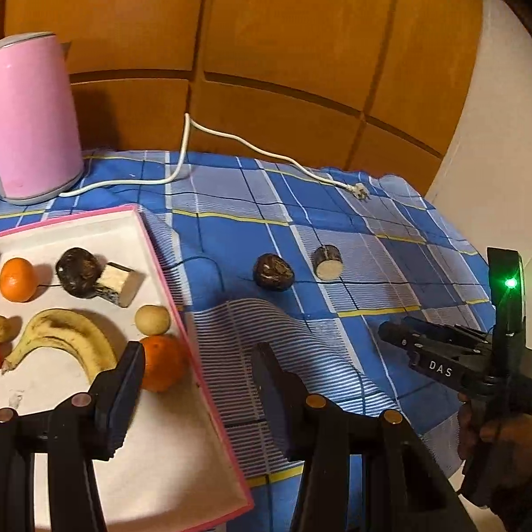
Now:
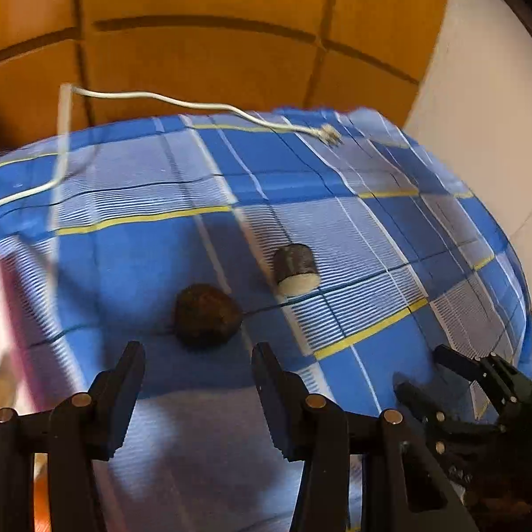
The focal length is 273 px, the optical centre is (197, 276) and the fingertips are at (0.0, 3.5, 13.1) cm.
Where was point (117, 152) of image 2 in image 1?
[209, 173]
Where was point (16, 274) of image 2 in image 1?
[146, 224]
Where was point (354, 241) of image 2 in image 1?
[369, 260]
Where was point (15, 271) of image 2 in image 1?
[146, 222]
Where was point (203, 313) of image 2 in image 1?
[274, 267]
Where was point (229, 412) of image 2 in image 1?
[288, 323]
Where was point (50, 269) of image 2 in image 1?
[170, 227]
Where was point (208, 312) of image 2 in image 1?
[277, 268]
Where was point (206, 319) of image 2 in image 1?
[275, 271]
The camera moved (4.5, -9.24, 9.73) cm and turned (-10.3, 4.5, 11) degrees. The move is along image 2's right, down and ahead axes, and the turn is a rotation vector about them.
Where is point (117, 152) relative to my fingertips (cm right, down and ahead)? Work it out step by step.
Same point in image 1: (209, 173)
Lens distortion: too large to triangulate
Depth by eye ≈ 29.4 cm
Right of the camera ≈ -9.7 cm
Down from the camera ≈ -14.9 cm
From the fingertips = (right, down, depth) - fingertips = (-9.7, -14.9, 29.4) - (0.0, 3.5, 13.1) = (-9.7, -18.4, 16.3) cm
Is that point where the fingertips would close? no
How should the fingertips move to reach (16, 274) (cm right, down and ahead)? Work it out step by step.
Same point in image 1: (146, 224)
Lens distortion: large, but it has little effect on this depth
With the camera's turn undone = (146, 224) rotated by (10.3, -4.5, -11) degrees = (106, 183)
Shift in y = 183 - 274 = -91 px
Pixels from centre = 183 - 276 = -93 px
Depth = (focal length · move down - pixels from centre · move ahead) / shift = (273 · (-9.24) - (-93) · 9.73) / (-91) = (-2522.52 - (-904.89)) / (-91) = -1617.63 / (-91) = 17.8 cm
Right of the camera ≈ -14.1 cm
Down from the camera ≈ -0.2 cm
From the fingertips = (right, down, depth) - fingertips = (-14.1, -0.2, 17.8) - (0.0, 3.5, 13.1) = (-14.1, -3.7, 4.7) cm
Is that point where the fingertips would close? no
